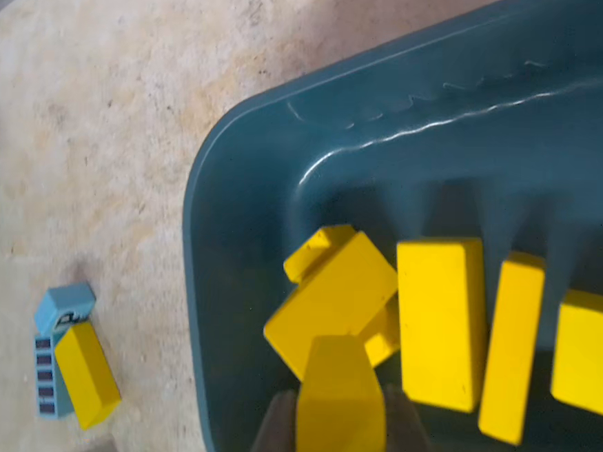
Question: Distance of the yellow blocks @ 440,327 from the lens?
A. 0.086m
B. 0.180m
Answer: B.

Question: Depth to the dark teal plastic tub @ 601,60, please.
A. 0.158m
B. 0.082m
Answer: A.

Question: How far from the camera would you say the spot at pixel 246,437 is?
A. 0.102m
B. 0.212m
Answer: B.

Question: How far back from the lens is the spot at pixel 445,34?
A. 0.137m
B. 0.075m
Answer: A.

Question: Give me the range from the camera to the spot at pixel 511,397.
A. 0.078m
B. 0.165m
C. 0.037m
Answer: B.

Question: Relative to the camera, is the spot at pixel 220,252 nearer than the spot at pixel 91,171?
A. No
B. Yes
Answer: B.

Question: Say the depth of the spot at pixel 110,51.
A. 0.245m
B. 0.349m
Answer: B.

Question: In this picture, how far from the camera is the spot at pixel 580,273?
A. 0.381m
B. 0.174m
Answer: B.

